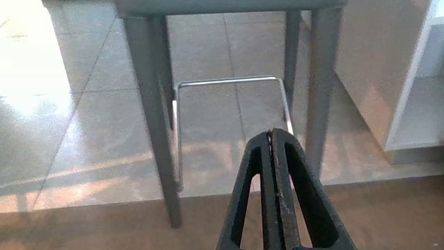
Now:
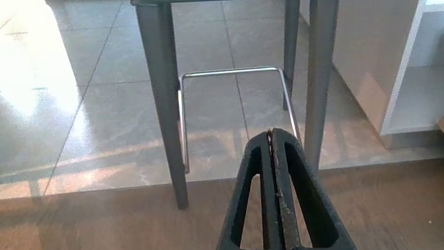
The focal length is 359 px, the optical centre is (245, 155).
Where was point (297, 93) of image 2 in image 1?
[297, 103]
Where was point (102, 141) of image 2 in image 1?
[95, 153]
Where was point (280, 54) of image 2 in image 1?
[280, 61]
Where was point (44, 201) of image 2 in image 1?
[32, 217]
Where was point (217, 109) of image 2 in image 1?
[215, 119]
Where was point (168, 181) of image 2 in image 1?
[160, 196]
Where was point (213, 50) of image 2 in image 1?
[212, 57]
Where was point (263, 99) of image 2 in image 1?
[262, 108]
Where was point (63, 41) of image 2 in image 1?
[59, 45]
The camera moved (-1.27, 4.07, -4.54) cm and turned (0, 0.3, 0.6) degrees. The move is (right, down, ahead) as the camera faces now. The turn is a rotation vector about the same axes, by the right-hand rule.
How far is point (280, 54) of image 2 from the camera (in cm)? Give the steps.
Same point in image 1: (280, 61)
Lens distortion: small
Corrected for the turn = (280, 61) rotated by (0, -0.3, -0.6) degrees = (277, 61)
Disparity in y = 61 - 54 = 7 px, too small to triangulate
Depth ~ 160.9 cm
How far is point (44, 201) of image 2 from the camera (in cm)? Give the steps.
Same point in image 1: (32, 217)
Lens distortion: small
Corrected for the turn = (32, 217) rotated by (0, -0.3, -0.6) degrees = (30, 219)
Disparity in y = 219 - 201 = 18 px
Pixels from centre = 219 - 155 = 64 px
Depth = (focal length * move down - pixels from centre * move ahead) / disparity = (359 * 4.07 - 64 * (-4.54)) / 18 = (1461.13 - (-290.56)) / 18 = 1751.69 / 18 = 97.3 cm
